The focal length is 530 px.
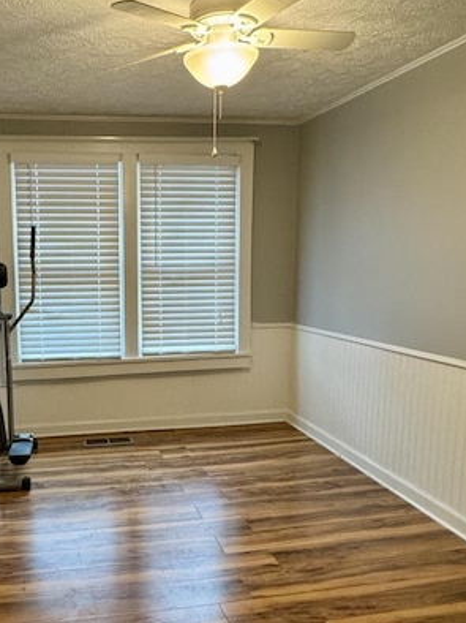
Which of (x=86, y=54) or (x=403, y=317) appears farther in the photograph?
(x=403, y=317)

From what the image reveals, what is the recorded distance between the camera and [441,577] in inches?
97.3

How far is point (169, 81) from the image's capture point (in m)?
3.23

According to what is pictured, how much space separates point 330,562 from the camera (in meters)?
2.50

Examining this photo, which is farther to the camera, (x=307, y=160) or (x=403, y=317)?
(x=307, y=160)

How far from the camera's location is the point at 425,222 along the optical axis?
10.4ft

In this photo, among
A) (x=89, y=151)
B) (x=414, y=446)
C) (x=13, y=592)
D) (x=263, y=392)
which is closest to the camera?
(x=13, y=592)

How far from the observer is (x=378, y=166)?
140 inches

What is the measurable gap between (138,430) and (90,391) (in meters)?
0.50

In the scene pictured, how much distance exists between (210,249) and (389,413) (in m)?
1.78

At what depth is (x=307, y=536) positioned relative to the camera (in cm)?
271

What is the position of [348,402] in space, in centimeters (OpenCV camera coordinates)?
(73, 64, 383)

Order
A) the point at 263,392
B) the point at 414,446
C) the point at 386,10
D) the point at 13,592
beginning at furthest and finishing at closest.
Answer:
the point at 263,392
the point at 414,446
the point at 386,10
the point at 13,592

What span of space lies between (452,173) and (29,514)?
111 inches

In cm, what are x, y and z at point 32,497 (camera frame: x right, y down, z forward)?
(-118, 109, 288)

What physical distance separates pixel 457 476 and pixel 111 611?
1.86 metres

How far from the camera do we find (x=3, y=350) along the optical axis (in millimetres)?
3440

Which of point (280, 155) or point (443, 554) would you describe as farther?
point (280, 155)

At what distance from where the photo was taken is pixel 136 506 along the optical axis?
9.36ft

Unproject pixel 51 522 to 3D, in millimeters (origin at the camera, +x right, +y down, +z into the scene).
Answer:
(-961, 1114, 2607)

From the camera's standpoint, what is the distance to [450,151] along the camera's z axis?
3.01 meters

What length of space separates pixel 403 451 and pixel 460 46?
2128 millimetres

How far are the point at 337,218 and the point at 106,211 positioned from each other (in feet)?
5.42
